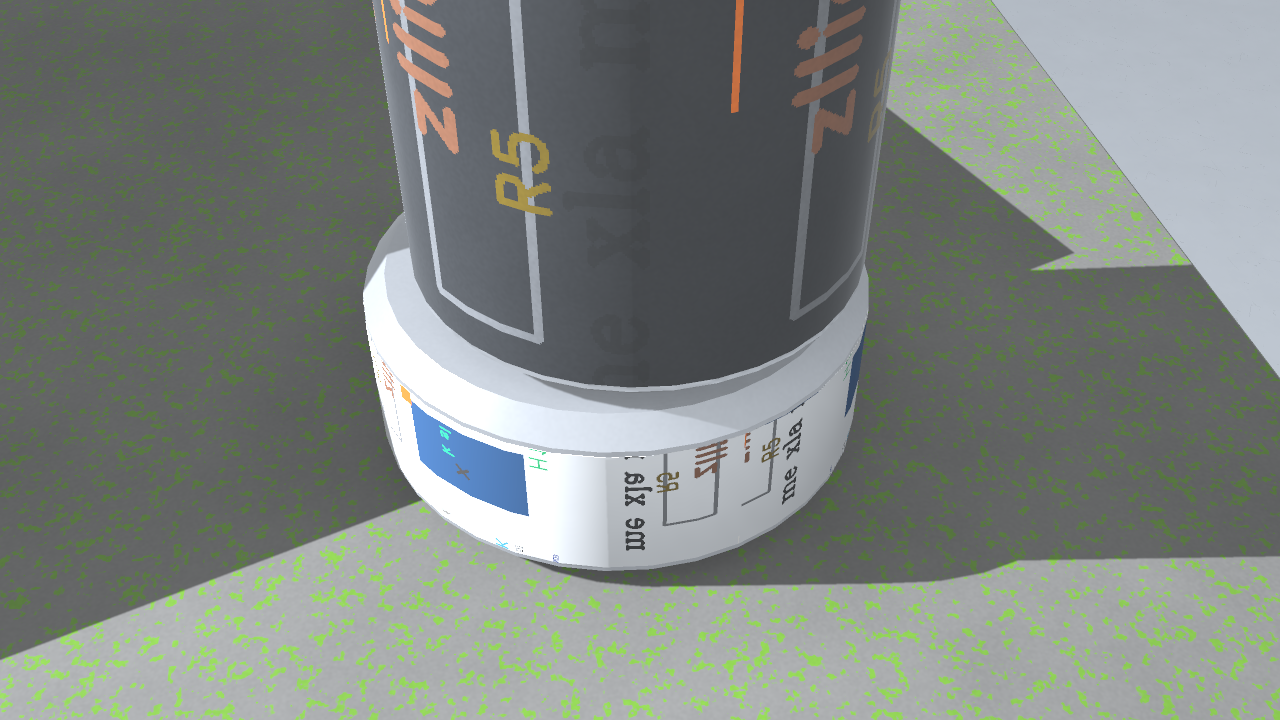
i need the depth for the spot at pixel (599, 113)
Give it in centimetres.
16

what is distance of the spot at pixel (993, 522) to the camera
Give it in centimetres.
22

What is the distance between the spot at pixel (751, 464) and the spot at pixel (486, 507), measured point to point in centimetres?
4

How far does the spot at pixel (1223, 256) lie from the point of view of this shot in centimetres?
180

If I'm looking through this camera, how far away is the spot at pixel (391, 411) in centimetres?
22

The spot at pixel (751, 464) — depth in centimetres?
20

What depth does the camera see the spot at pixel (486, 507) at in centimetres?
21

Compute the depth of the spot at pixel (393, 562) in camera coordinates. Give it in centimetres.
22

